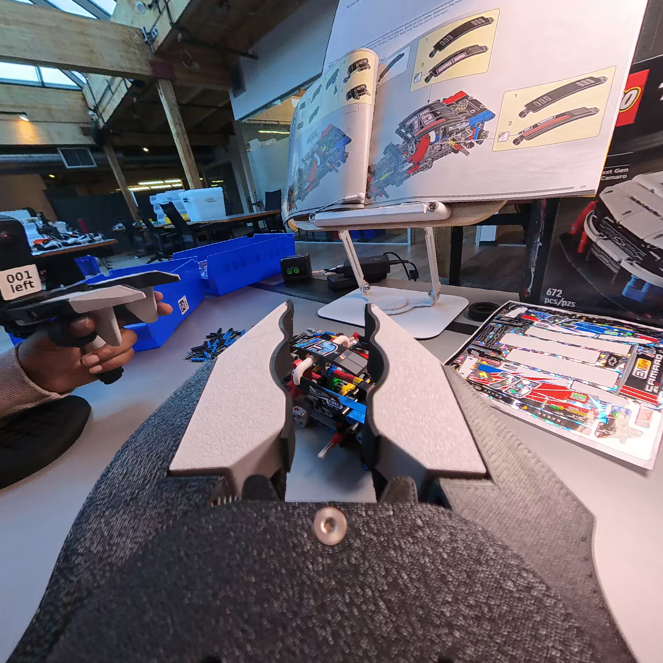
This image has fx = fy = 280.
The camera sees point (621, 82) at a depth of 23.8 cm.
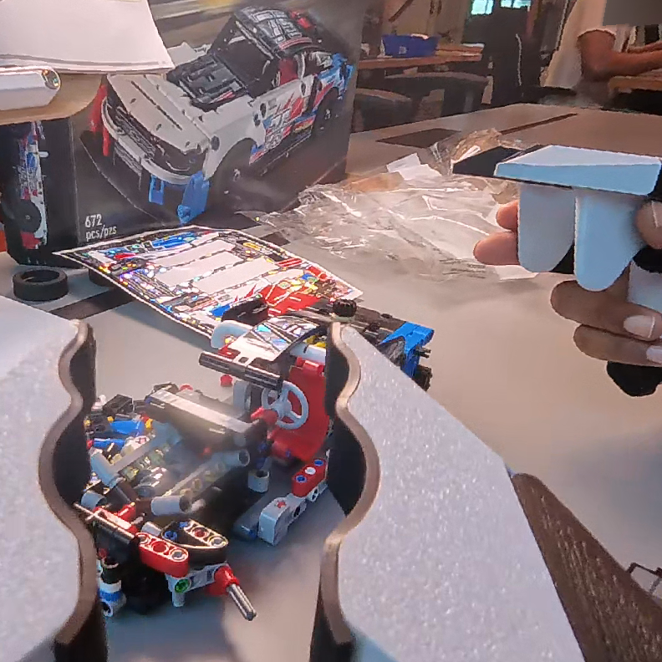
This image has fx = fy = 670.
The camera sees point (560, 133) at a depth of 137.6 cm.
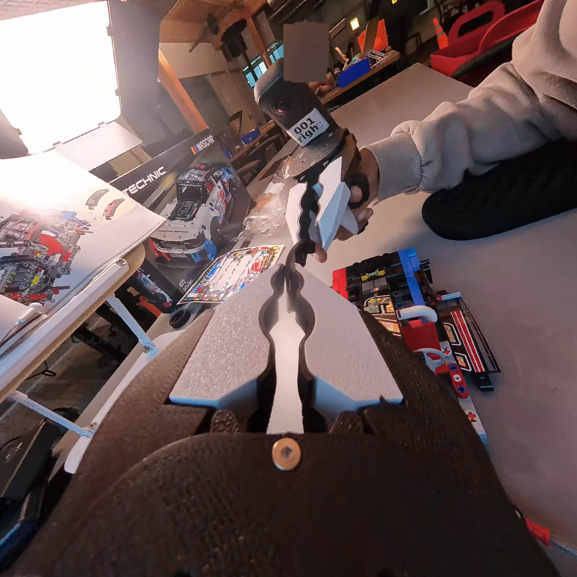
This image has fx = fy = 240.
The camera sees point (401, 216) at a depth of 38.4 cm.
